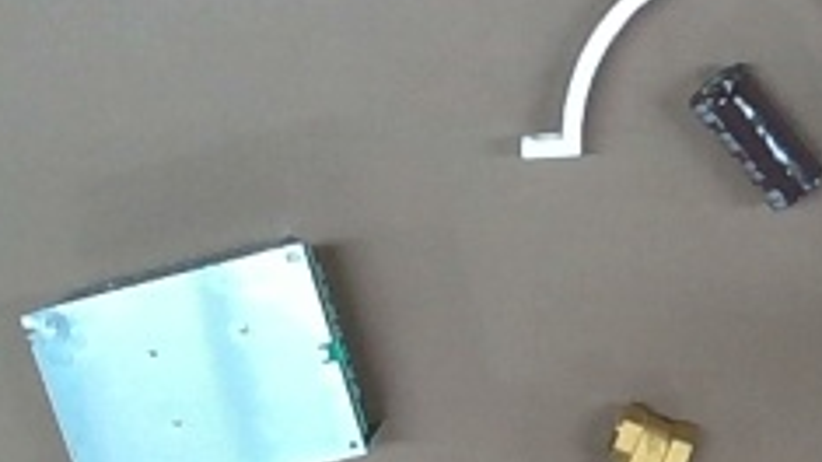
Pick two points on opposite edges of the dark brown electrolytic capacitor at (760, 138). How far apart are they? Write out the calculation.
Actual size ≈ 6.5 cm
Edges: (710, 77), (806, 193)
Size in pixels = sqrt((806 - 710)^2 + (193 - 77)^2) = 151 px
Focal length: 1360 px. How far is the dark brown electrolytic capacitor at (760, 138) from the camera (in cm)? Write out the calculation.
Distance from the camera = focal length * actual size / size in pixels = 1360 * 6.5 / 151 = 58.5 cm
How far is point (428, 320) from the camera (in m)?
0.627
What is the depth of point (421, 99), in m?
0.609
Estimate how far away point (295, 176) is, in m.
0.616
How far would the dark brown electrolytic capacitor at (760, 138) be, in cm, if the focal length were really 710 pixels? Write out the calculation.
Distance from the camera = focal length * actual size / size in pixels = 710 * 6.5 / 151 = 30.6 cm
